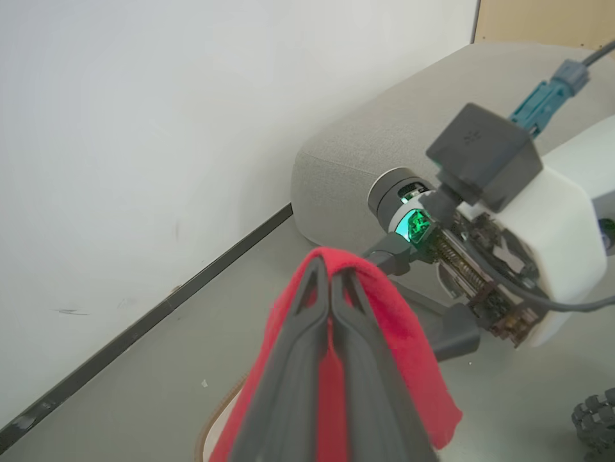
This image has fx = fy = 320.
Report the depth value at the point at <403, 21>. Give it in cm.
It's roughly 112.3 centimeters from the lens.
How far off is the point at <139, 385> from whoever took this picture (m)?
I'd say 0.693 meters.
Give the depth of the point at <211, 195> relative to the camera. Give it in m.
Estimated at 0.803 meters.
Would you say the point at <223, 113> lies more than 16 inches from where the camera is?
yes
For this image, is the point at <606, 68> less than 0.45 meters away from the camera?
no
